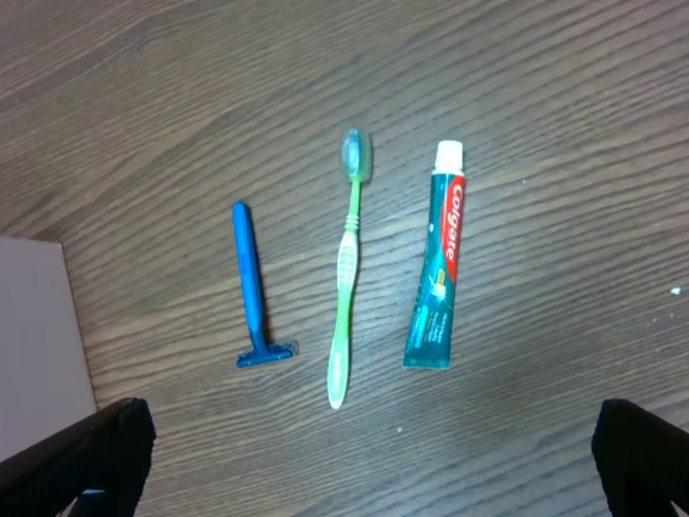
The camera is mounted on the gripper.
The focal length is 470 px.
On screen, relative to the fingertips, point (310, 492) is lower.
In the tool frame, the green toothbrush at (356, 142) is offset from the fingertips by 0.8 cm to the left, 1.1 cm up and 24.1 cm forward.
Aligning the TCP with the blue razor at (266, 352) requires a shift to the left.
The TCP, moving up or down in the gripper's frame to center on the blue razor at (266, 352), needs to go 12.1 cm down.
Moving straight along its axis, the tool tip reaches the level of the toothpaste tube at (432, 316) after 18.0 cm.
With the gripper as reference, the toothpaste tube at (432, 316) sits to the right.
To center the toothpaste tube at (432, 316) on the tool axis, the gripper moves 4.1 cm to the right and 8.5 cm down.
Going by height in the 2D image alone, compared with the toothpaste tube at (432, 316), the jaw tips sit lower.
